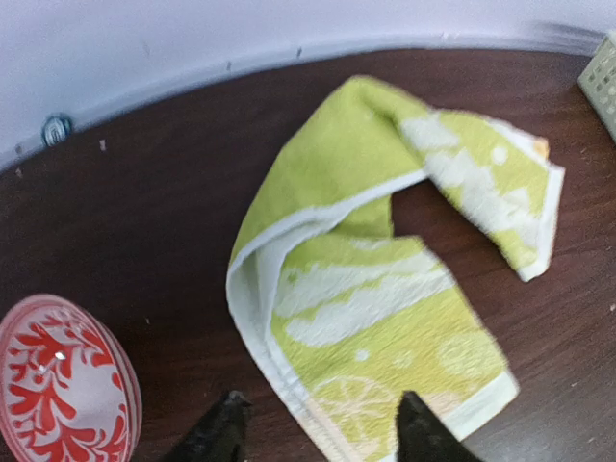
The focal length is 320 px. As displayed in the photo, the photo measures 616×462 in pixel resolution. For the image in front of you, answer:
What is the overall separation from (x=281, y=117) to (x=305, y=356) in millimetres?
173

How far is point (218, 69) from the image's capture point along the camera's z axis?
0.881 feet

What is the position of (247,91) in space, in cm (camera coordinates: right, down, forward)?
(-5.7, -12.3, 24.6)

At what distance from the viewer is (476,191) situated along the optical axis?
191mm

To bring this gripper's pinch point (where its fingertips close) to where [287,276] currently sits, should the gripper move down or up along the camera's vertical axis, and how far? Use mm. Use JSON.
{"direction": "up", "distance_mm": 31}

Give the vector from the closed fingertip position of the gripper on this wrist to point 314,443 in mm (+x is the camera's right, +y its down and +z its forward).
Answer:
(-2, 70, 77)

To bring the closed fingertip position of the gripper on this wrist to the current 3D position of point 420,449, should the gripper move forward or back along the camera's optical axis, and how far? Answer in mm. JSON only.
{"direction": "back", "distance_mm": 25}

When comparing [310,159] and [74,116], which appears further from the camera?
[74,116]

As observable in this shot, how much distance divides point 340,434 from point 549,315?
0.558ft

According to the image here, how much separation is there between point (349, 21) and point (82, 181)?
0.28m

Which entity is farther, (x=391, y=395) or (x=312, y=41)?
(x=312, y=41)

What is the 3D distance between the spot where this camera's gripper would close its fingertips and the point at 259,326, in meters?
0.10

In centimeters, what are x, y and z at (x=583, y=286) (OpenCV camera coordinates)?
(21.6, 3.7, 19.8)

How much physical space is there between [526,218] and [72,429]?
1.155 feet

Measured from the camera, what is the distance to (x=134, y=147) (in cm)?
23.1

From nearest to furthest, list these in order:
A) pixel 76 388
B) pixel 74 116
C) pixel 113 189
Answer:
pixel 76 388 → pixel 113 189 → pixel 74 116

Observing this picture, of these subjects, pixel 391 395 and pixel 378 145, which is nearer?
pixel 391 395

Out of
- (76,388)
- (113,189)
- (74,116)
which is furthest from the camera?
(74,116)

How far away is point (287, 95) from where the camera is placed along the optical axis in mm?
244

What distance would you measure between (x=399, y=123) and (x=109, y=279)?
22.7 centimetres

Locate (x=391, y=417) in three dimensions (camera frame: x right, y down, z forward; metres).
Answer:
(0.043, 0.103, 0.166)

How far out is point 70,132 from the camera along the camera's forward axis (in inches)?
9.71

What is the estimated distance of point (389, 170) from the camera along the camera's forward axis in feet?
0.65

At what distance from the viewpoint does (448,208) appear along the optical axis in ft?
0.71

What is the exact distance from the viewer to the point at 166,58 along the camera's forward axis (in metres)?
0.25

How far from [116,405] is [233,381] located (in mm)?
80

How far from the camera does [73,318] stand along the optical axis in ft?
0.49
